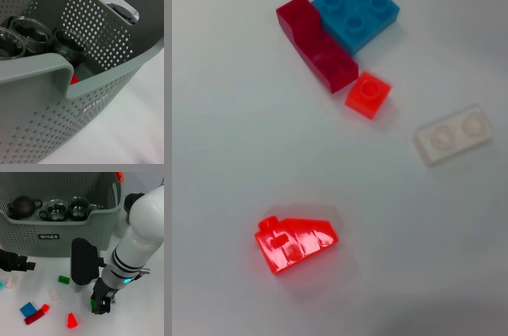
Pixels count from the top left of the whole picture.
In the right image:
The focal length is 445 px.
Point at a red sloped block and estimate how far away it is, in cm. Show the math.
Pixel: (294, 243)
Edges: (261, 250), (322, 220)
Size in the image = √((322 − 261)² + (250 − 220)²) = 68 px
True size ≈ 3.0 cm
Depth = focal length × true size ÷ size in the image = 445 × 3.0 ÷ 68 = 19.6 cm
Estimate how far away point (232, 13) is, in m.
0.23
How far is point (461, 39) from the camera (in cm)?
22.3
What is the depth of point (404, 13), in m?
0.23
